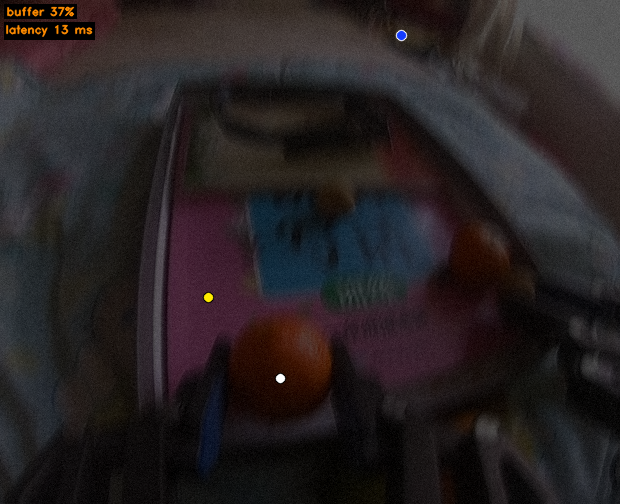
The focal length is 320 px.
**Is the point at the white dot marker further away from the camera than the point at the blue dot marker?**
no

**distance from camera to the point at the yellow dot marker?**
Seen from the camera, the point at the yellow dot marker lies at a depth of 15.3 centimetres.

